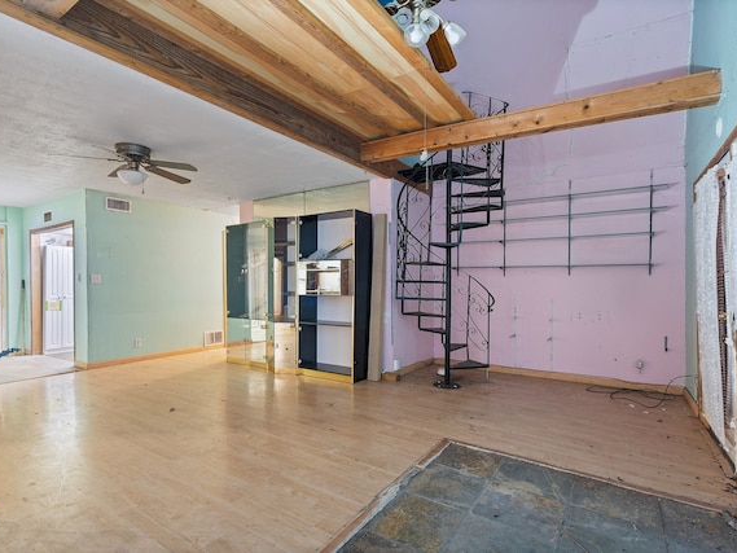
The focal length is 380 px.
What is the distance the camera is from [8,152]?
3.67m

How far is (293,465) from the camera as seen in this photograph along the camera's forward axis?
8.49 ft

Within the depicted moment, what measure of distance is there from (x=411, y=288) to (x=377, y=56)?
3.30 m

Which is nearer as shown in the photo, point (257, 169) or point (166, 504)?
point (166, 504)

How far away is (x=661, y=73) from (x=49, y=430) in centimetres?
662

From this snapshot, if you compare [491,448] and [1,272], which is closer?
[491,448]

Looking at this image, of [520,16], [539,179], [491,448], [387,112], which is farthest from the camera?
[539,179]

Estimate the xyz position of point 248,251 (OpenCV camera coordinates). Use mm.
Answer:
(-1869, -383, 5867)

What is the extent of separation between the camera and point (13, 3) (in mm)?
1749

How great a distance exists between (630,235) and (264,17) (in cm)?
447

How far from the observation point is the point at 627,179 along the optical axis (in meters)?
4.56

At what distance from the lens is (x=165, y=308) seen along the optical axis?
6.26 m

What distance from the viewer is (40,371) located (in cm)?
522

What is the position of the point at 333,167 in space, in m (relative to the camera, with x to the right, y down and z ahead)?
(-0.41, -1.28, 4.47)

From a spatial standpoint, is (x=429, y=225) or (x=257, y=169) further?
(x=429, y=225)

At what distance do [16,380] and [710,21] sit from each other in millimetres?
8011

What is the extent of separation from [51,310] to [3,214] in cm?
178

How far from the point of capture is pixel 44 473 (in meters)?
2.43

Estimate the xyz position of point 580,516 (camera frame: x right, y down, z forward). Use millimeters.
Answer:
(1123, 1269, 2070)

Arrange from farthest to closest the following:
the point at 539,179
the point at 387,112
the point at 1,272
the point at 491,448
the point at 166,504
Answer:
the point at 1,272
the point at 539,179
the point at 387,112
the point at 491,448
the point at 166,504

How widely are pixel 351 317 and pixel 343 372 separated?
70cm

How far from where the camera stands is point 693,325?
3951 mm

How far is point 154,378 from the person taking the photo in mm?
4872
